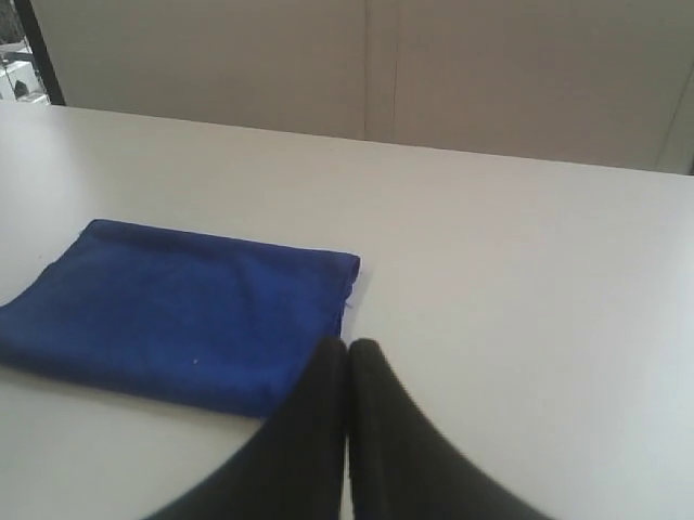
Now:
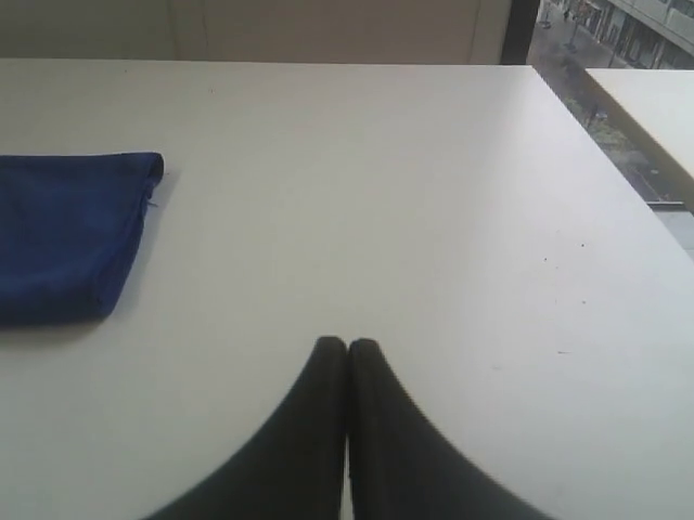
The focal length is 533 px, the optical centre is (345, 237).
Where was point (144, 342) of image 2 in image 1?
hidden
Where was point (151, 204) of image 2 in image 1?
[347, 305]
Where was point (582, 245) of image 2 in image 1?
out of view
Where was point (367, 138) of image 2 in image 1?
[549, 255]
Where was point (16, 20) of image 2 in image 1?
[241, 90]
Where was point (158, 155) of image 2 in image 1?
[358, 258]
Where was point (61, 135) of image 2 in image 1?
[277, 221]
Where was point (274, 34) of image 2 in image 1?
[461, 116]
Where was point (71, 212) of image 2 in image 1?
[286, 309]
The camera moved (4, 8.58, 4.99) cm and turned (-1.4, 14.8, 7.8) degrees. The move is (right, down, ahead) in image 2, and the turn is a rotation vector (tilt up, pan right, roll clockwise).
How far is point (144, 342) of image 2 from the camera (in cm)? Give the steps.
Match in image 1: hidden, so can't triangulate
Depth by eye ~ 32.0 cm
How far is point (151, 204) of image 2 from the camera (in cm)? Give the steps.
Match in image 1: (347, 305)
Lens distortion: small
With the camera's turn undone = (347, 305) rotated by (1.4, -14.8, -7.8) degrees = (216, 302)
Parallax in y = 302 - 204 = 98 px
Pixels from centre = 302 - 237 = 65 px
Depth = (focal length * move down - pixels from centre * move ahead) / parallax = (533 * 8.58 - 65 * 4.99) / 98 = (4573.14 - 324.35) / 98 = 4248.79 / 98 = 43.4 cm
